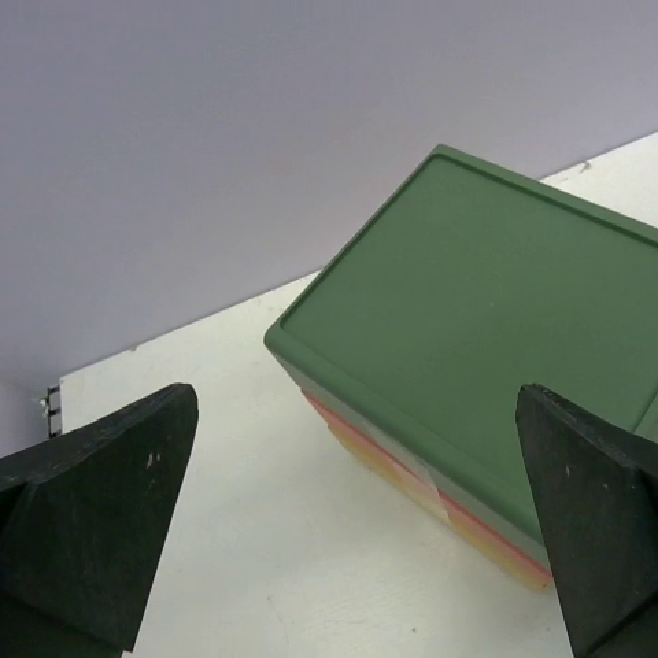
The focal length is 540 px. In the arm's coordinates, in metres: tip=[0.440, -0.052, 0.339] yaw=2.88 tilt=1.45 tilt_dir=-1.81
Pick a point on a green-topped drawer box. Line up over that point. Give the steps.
Green-topped drawer box: at (495, 314)
Going straight down, the gripper lands at: (447, 577)
Error right in the image: about 0.050 m
Error up in the image: about 0.102 m
Image right, in the arm's axes = (cos(yaw), sin(yaw)) = (cos(2.88), sin(2.88)) = (-0.966, 0.259)
Image up, in the arm's axes = (-sin(yaw), cos(yaw)) = (-0.259, -0.966)
Move = error right * image right + error up * image up = 0.050 * (-0.966, 0.259) + 0.102 * (-0.259, -0.966) = (-0.075, -0.086) m
New position = tip + move = (0.440, -0.052) + (-0.075, -0.086) = (0.365, -0.138) m
Distance to move = sqrt((-0.075)^2 + (-0.086)^2) = 0.114 m
Lined up already (within 0.02 m)? 0.114 >= 0.02, so no
